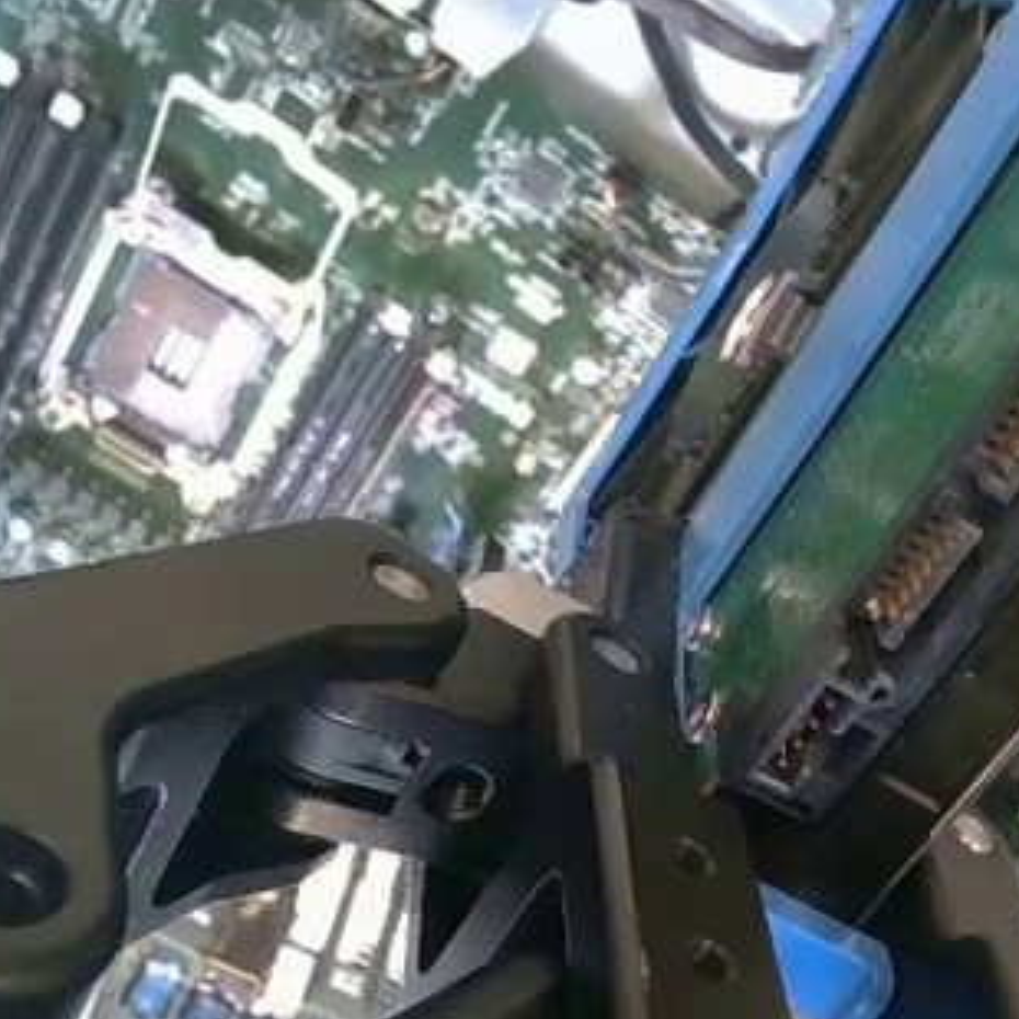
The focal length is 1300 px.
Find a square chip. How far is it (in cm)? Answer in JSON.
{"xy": [179, 350], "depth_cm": 45.1}
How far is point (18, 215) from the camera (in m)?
0.427
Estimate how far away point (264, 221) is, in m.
0.430
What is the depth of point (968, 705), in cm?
10.8
